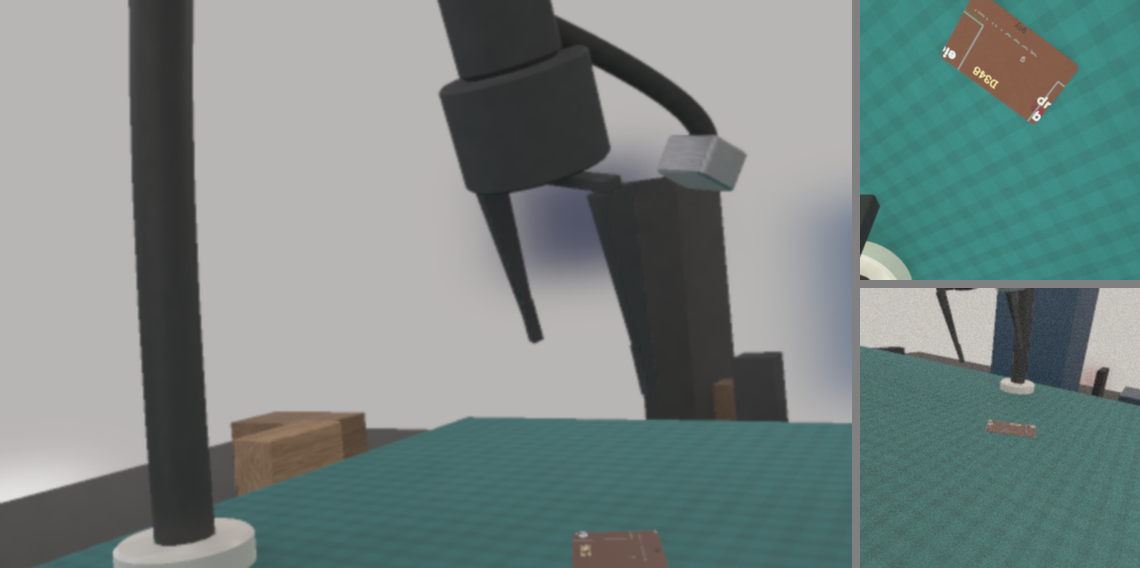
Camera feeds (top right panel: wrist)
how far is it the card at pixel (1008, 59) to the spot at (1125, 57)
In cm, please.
7.9 cm

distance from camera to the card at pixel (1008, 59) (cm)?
21.5 cm

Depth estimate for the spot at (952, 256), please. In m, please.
0.305 m

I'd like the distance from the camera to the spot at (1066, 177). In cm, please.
23.9 cm

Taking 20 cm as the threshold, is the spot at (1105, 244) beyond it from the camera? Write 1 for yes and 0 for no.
1

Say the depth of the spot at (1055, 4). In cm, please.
19.4 cm

